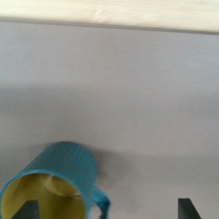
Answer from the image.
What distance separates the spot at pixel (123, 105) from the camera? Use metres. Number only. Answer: 0.291
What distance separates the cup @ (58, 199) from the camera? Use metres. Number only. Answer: 0.289
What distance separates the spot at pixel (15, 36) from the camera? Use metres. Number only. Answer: 0.287
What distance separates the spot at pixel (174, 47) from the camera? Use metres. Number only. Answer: 0.277
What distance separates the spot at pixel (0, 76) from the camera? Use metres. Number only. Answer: 0.295
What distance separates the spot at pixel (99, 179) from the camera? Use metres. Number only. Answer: 0.306
